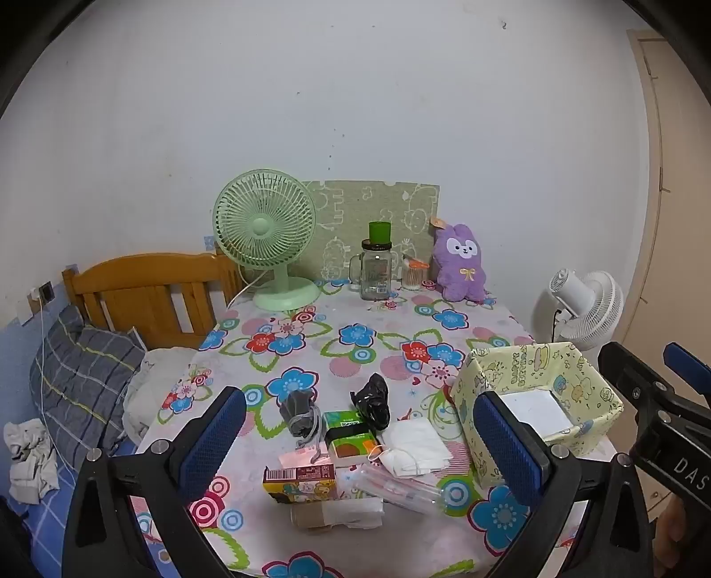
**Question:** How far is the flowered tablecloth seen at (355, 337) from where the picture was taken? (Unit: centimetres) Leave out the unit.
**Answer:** 52.9

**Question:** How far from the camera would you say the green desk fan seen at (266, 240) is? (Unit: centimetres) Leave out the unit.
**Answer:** 50.4

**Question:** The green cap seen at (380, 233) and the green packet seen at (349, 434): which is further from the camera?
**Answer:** green cap

